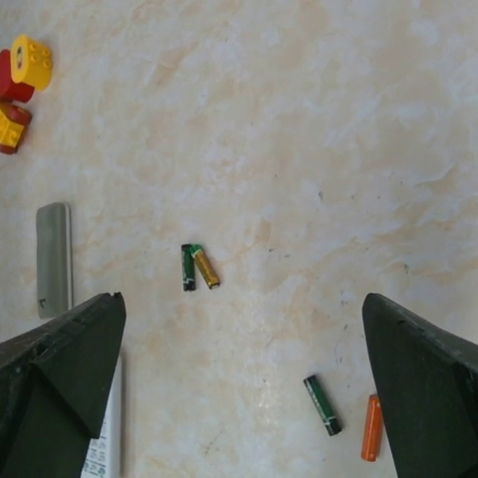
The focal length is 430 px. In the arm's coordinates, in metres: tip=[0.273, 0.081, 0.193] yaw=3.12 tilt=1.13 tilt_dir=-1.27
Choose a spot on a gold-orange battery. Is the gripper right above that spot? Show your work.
Gold-orange battery: pixel (211, 278)
Spot straight below the gripper: (387, 306)
Offset right in the image ≈ -0.149 m
Offset up in the image ≈ 0.025 m
Image right, in the arm's axes = (cos(yaw), sin(yaw)) = (cos(3.12), sin(3.12)) = (-1.000, 0.022)
Image up, in the arm's axes = (-sin(yaw), cos(yaw)) = (-0.022, -1.000)
Move = offset right × image right + offset up × image up = -0.149 × (-1.000, 0.022) + 0.025 × (-0.022, -1.000) = (0.148, -0.028) m
Goal = tip + move = (0.273, 0.081) + (0.148, -0.028) = (0.421, 0.053) m
Distance to move = √(0.148² + (-0.028)²) = 0.151 m
Lined up (within 0.02 m)? 0.151 ≥ 0.02, so no
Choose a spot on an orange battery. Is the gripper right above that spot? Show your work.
Orange battery: pixel (372, 433)
Spot straight below the gripper: (387, 306)
Offset right in the image ≈ -0.013 m
Offset up in the image ≈ -0.085 m
Image right, in the arm's axes = (cos(yaw), sin(yaw)) = (cos(3.12), sin(3.12)) = (-1.000, 0.022)
Image up, in the arm's axes = (-sin(yaw), cos(yaw)) = (-0.022, -1.000)
Move = offset right × image right + offset up × image up = -0.013 × (-1.000, 0.022) + (-0.085) × (-0.022, -1.000) = (0.015, 0.085) m
Goal = tip + move = (0.273, 0.081) + (0.015, 0.085) = (0.288, 0.166) m
Distance to move = √(0.015² + 0.085²) = 0.086 m
Lined up (within 0.02 m)? 0.086 ≥ 0.02, so no
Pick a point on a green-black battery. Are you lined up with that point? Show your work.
Green-black battery: pixel (311, 382)
Spot straight below the gripper: (387, 306)
Offset right in the image ≈ -0.058 m
Offset up in the image ≈ -0.055 m
Image right, in the arm's axes = (cos(yaw), sin(yaw)) = (cos(3.12), sin(3.12)) = (-1.000, 0.022)
Image up, in the arm's axes = (-sin(yaw), cos(yaw)) = (-0.022, -1.000)
Move = offset right × image right + offset up × image up = -0.058 × (-1.000, 0.022) + (-0.055) × (-0.022, -1.000) = (0.059, 0.054) m
Goal = tip + move = (0.273, 0.081) + (0.059, 0.054) = (0.332, 0.135) m
Distance to move = √(0.059² + 0.054²) = 0.080 m
Lined up (within 0.02 m)? 0.080 ≥ 0.02, so no
